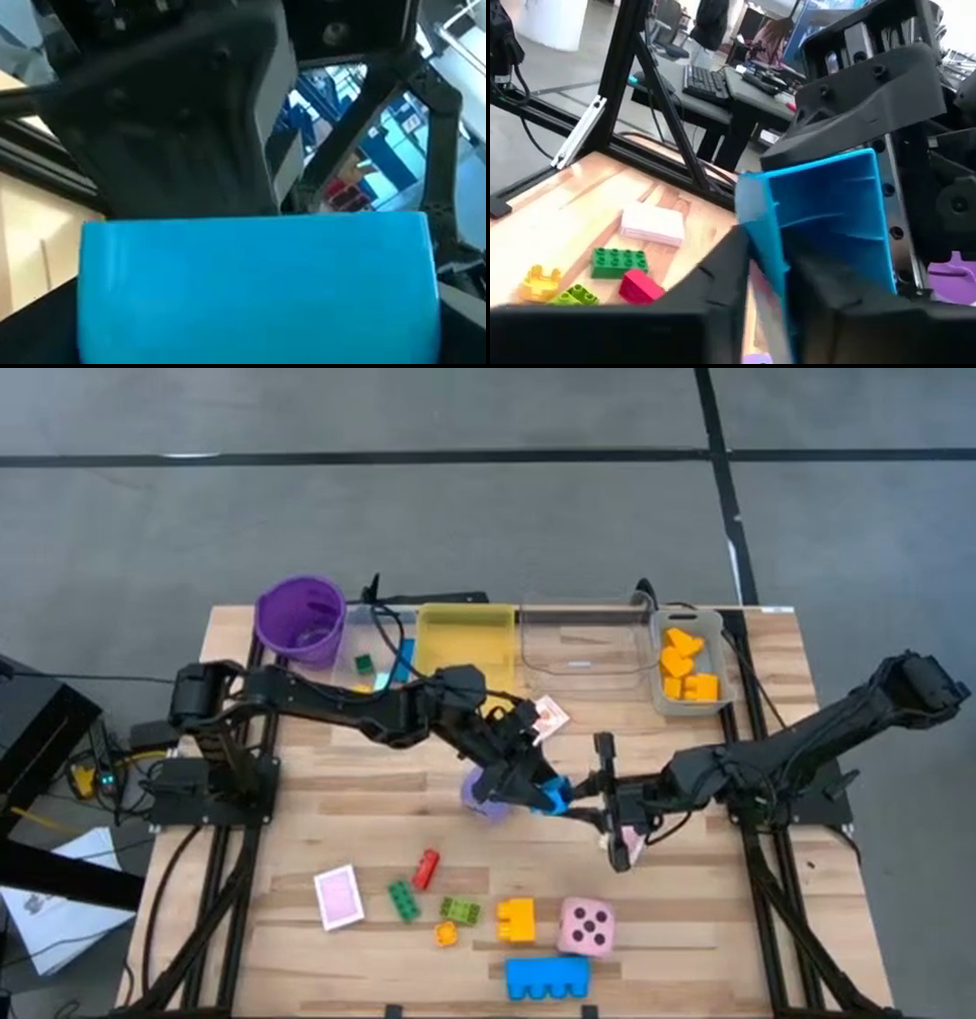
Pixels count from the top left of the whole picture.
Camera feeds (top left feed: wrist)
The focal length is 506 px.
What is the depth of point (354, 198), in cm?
569.6
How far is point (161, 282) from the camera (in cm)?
8.3
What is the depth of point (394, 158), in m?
5.395
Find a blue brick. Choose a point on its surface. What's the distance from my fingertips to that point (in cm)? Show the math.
Where the fingertips would meet: pixel (260, 298), depth ≈ 11.0 cm
Blue brick: pixel (258, 320), depth ≈ 8.3 cm
Forward = object depth − fingertip depth = 8.3 − 11.0 = -2.7 cm
Right of the fingertips ≈ -0.3 cm
Down from the fingertips ≈ -0.1 cm
Distance = √(forward² + right² + down²) = √((-2.7)² + (-0.3)² + (-0.1)²) = 2.7 cm
